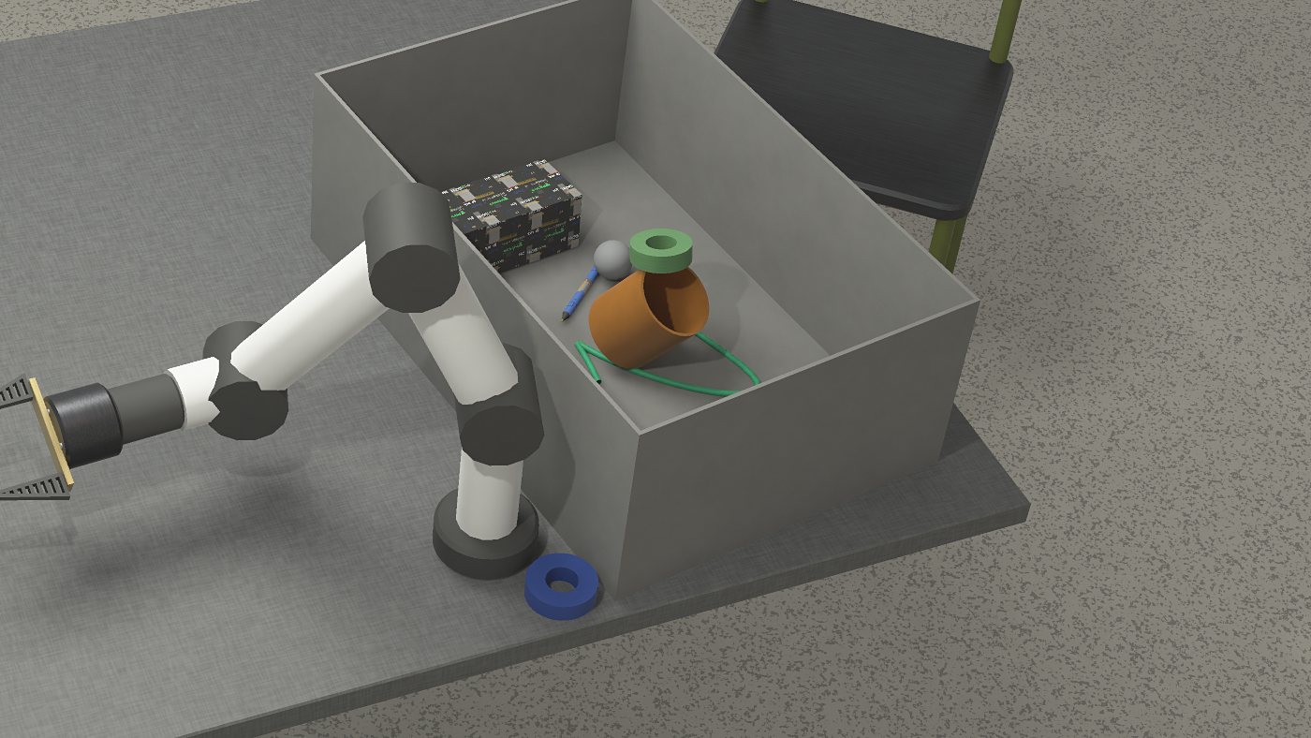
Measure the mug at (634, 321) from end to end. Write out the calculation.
True span ~ 12.6 cm
Edges: (597, 344), (701, 281)
Span in the image = sqrt((701 - 597)**2 + (344 - 281)**2) = 122 px
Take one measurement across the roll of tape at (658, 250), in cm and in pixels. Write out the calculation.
True span ~ 6.1 cm
Edges: (630, 250), (691, 250)
Span in the image = 691 - 630 = 61 px
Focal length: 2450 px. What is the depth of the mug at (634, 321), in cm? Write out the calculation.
Depth = focal length * true span / span in the image = 2450 * 12.6 / 122 = 253.0 cm
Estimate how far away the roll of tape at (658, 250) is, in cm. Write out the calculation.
Depth = focal length * true span / span in the image = 2450 * 6.1 / 61 = 245.0 cm
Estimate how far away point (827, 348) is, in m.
2.61
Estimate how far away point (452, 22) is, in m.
2.99
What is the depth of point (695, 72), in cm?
265.7
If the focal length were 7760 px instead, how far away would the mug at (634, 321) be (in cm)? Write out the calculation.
Depth = focal length * true span / span in the image = 7760 * 12.6 / 122 = 801.4 cm
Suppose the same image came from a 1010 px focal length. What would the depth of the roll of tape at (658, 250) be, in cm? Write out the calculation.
Depth = focal length * true span / span in the image = 1010 * 6.1 / 61 = 101.0 cm
